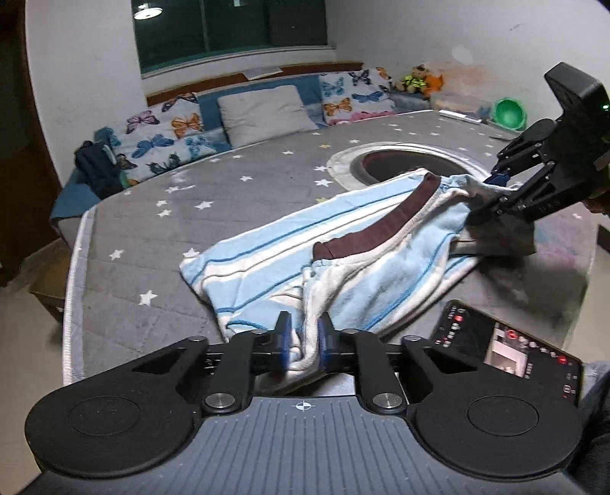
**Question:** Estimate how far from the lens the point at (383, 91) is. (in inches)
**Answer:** It's 86.7in away.

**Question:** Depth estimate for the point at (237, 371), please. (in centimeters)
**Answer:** It's about 7.4cm away.

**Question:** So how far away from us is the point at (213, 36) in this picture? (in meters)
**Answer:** The camera is 2.254m from the point at (213, 36).

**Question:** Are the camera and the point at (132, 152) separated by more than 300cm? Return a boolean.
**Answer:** false

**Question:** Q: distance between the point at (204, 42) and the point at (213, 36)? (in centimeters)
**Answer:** They're about 12.2cm apart.

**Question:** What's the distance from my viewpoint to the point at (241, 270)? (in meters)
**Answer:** The point at (241, 270) sits about 0.276m away.

